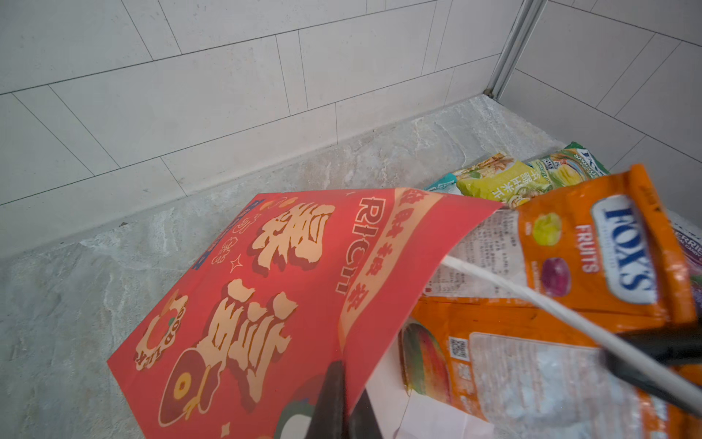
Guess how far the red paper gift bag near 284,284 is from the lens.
I'd say 148 millimetres.
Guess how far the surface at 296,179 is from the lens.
I'd say 462 millimetres.
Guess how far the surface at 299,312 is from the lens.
I'd say 131 millimetres.
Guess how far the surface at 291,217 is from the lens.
I'd say 193 millimetres.
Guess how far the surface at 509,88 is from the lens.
I'd say 662 millimetres.
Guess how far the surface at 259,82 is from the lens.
I'd say 407 millimetres.
